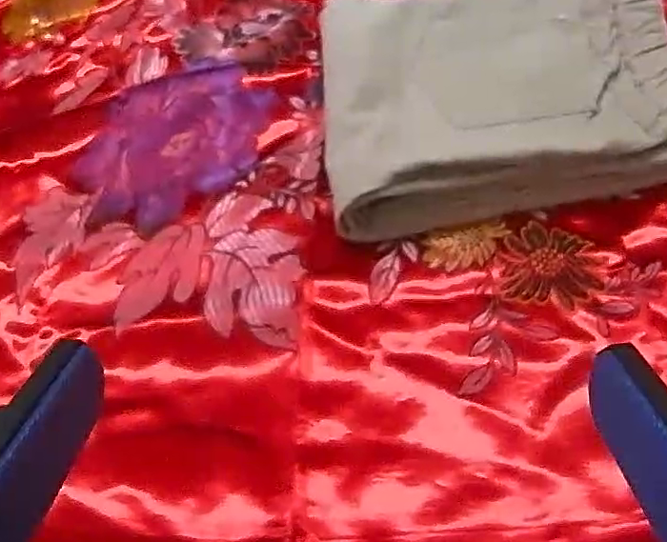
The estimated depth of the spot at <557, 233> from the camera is 34.7 cm.
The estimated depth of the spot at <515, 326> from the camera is 32.1 cm.
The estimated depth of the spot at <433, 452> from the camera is 29.2 cm.
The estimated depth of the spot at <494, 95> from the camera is 38.0 cm.
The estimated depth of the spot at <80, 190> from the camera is 46.7 cm.
